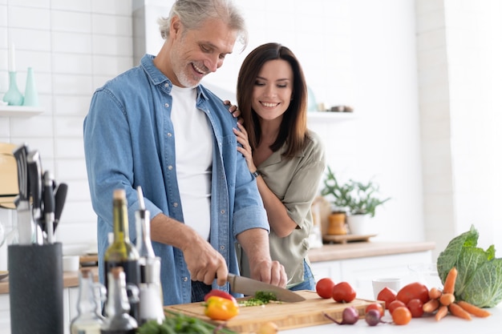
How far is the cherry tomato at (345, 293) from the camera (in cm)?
173.5
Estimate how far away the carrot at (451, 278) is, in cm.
174.1
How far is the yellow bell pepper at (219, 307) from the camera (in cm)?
154.0
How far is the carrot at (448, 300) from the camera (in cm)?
169.7
